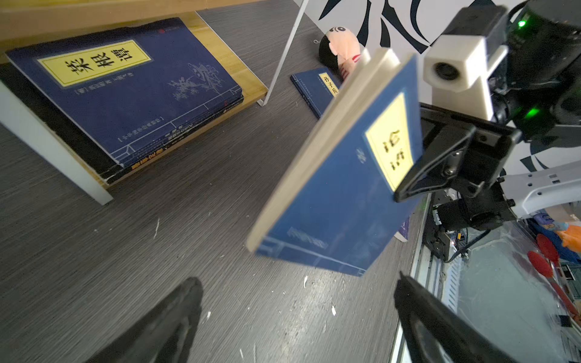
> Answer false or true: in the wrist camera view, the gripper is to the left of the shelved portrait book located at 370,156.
true
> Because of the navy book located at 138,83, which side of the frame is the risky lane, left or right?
left
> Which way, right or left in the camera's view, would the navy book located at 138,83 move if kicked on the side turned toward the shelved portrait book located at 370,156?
left
